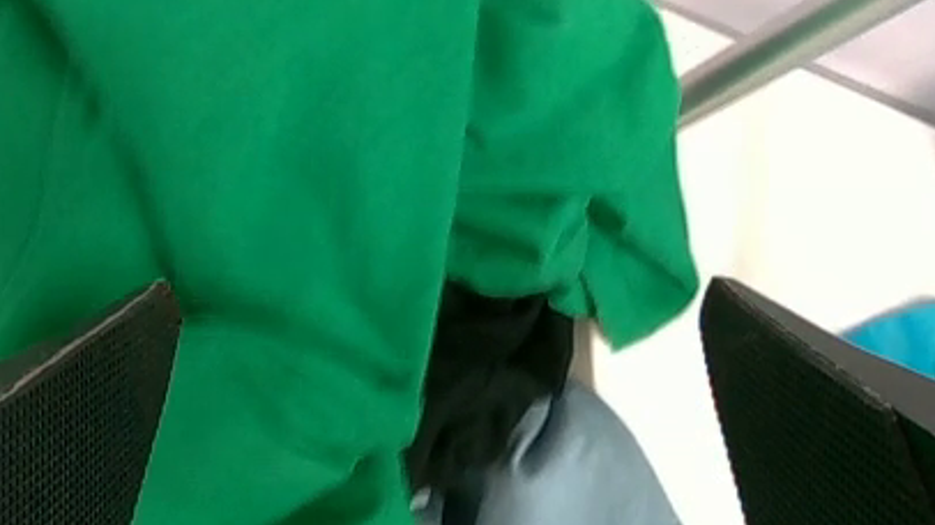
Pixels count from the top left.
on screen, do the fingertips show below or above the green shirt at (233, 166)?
below
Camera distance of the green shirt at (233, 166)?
21.2 cm
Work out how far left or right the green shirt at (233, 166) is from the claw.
left by 4.8 cm
